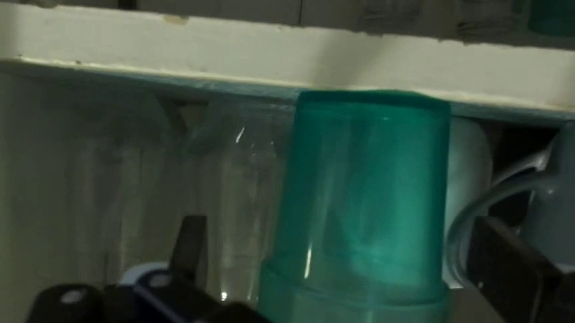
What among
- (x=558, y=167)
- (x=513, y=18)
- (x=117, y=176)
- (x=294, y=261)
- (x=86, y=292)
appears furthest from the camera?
(x=513, y=18)

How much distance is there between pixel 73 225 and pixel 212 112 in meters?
0.11

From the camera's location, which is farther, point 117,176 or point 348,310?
point 117,176

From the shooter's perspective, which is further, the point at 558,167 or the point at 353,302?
the point at 558,167

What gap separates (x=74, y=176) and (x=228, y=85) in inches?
5.15

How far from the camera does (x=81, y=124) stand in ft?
0.91

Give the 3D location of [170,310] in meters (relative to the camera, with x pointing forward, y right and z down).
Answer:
(0.101, -0.025, 0.032)

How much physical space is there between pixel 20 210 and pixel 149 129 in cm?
8.6

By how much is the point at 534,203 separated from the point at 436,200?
8.4 centimetres

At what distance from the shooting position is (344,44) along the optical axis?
0.608 ft

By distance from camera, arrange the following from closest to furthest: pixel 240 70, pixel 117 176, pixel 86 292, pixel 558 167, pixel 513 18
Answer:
1. pixel 86 292
2. pixel 240 70
3. pixel 558 167
4. pixel 117 176
5. pixel 513 18

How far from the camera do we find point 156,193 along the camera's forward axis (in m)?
0.29

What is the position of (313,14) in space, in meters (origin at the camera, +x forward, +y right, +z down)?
(0.489, 0.024, -0.143)

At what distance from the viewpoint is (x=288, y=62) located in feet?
0.60

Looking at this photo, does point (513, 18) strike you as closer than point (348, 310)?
No

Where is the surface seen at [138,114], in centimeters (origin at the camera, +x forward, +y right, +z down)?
(28.8, -8.9, -2.8)

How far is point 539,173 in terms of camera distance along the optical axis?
25.1cm

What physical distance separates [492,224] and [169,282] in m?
0.10

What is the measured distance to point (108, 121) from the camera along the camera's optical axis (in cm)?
28.2

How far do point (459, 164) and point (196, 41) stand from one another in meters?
0.17

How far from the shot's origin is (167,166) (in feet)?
0.98

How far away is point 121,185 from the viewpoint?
0.934 feet

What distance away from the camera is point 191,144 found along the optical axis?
0.932 ft
